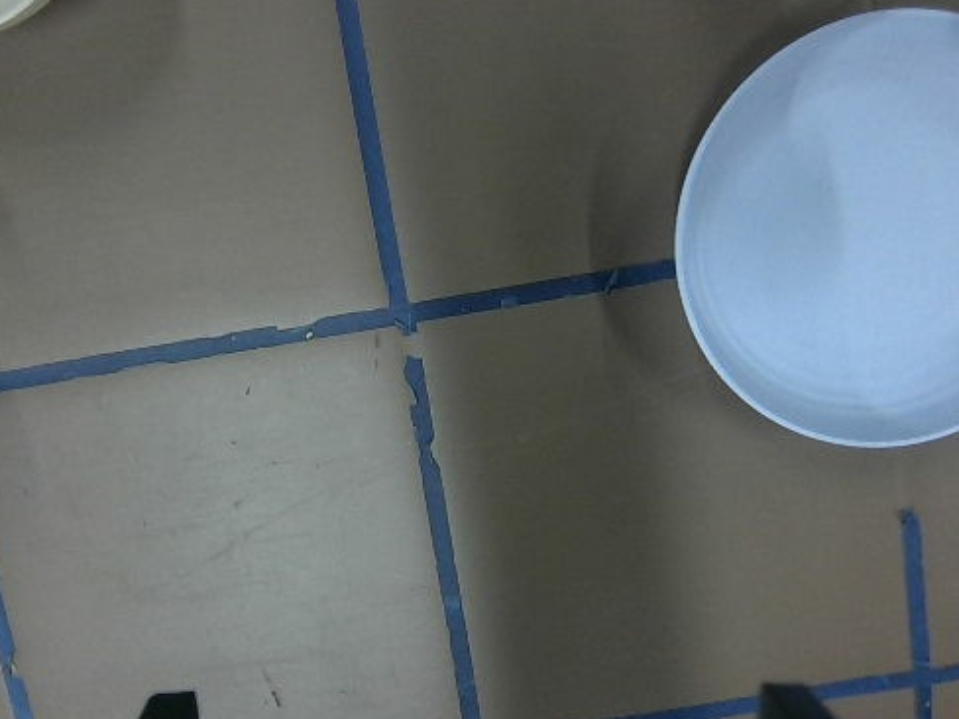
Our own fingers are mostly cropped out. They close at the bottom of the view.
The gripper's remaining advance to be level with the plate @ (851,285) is 0.30 m.
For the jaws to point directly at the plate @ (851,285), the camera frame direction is up.
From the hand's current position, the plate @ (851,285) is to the right.
